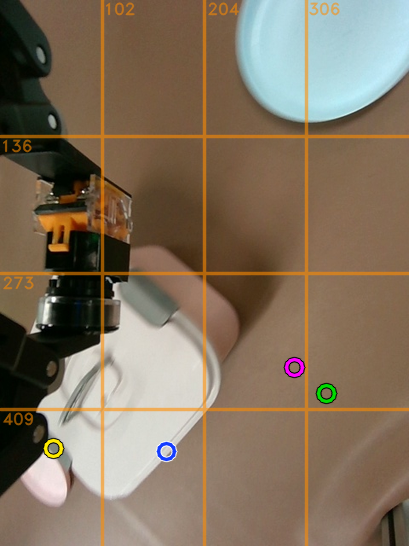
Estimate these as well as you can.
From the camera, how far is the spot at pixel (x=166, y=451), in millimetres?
384
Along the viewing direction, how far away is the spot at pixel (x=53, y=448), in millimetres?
472
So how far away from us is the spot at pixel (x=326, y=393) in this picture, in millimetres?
439
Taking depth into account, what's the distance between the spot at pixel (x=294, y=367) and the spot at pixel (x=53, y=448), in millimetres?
363
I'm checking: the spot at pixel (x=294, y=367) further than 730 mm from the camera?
no
